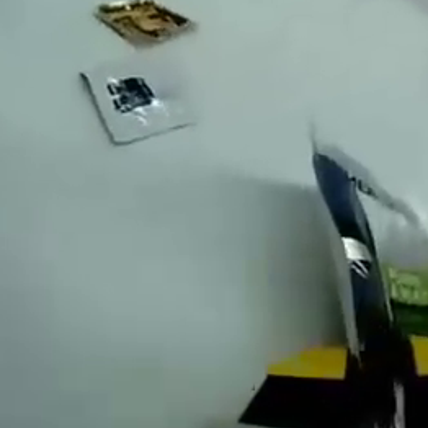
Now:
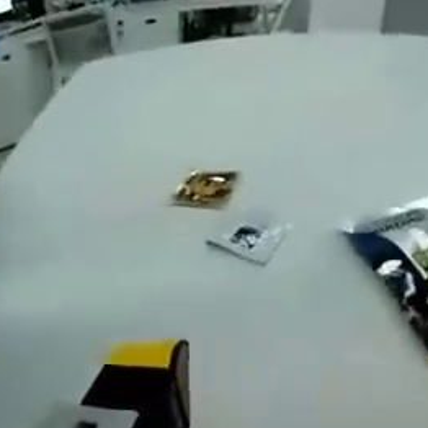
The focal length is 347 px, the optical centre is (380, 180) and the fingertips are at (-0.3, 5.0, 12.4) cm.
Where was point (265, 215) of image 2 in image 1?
[181, 82]
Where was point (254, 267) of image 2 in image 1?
[106, 139]
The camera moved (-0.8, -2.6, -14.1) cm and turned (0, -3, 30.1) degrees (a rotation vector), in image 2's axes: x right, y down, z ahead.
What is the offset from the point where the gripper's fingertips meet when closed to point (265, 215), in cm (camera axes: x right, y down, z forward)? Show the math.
Match in image 1: (181, 82)
Lens distortion: too large to triangulate
Depth ≈ 32.1 cm
Right of the camera ≈ -11.0 cm
Down from the camera ≈ 3.3 cm
From the fingertips = (right, down, depth) − fingertips = (-11.0, 3.3, 32.1) − (-0.3, 5.0, 12.4) = (-10.7, -1.7, 19.7) cm
Is that point where the fingertips would close? no
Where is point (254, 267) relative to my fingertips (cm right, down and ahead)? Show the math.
Match in image 1: (106, 139)
Lens distortion: too large to triangulate
Depth ≈ 26.7 cm
Right of the camera ≈ -10.4 cm
Down from the camera ≈ 7.1 cm
From the fingertips = (right, down, depth) − fingertips = (-10.4, 7.1, 26.7) − (-0.3, 5.0, 12.4) = (-10.1, 2.1, 14.3) cm
Is that point where the fingertips would close? no
